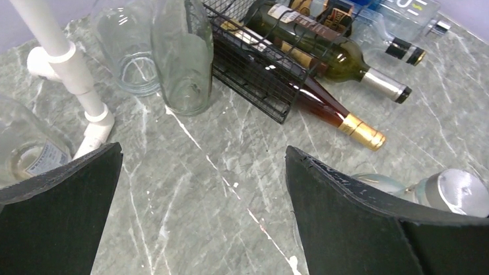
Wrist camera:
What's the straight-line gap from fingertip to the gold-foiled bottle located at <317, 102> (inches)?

~12.7 inches

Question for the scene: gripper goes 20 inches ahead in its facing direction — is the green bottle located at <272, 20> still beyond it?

no

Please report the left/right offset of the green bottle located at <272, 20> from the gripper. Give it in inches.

4.0 inches right

